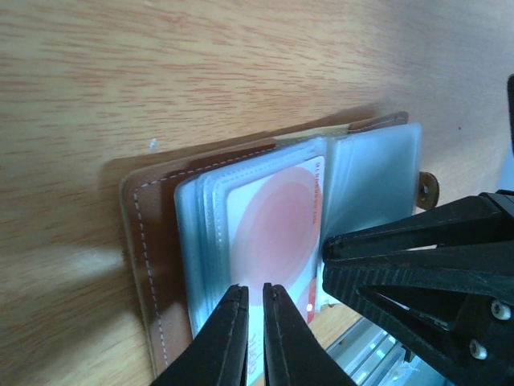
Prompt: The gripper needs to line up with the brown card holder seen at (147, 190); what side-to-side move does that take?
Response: 2.9 cm to the left.

